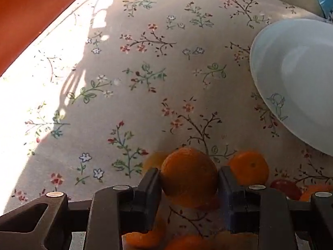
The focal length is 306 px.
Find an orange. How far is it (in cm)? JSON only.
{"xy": [190, 179], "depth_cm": 14.5}
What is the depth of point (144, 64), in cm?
31.1
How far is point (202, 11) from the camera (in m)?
0.374
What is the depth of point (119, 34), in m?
0.334
